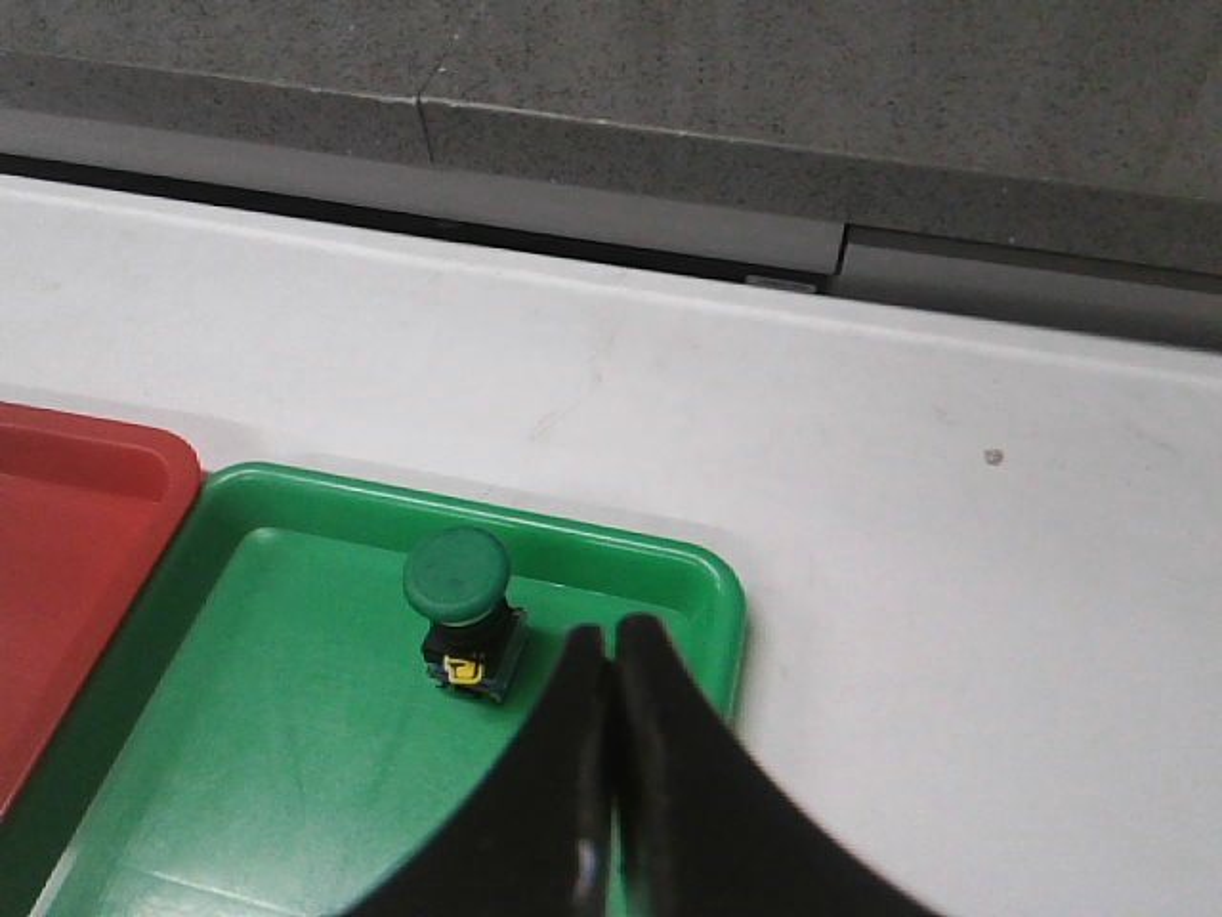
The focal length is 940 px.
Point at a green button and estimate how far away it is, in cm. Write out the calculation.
Location: (455, 577)
Opposite edges: (420, 613), (495, 537)
Apparent size = sqrt((495 - 420)^2 + (613 - 537)^2) = 107 px
Physical size: about 3.8 cm
Depth = focal length * physical size / apparent size = 940 * 3.8 / 107 = 33.4 cm
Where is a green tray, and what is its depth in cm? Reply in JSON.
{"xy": [294, 755], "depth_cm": 37.5}
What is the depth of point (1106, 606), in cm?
40.7
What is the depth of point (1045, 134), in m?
0.449
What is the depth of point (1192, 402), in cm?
47.2
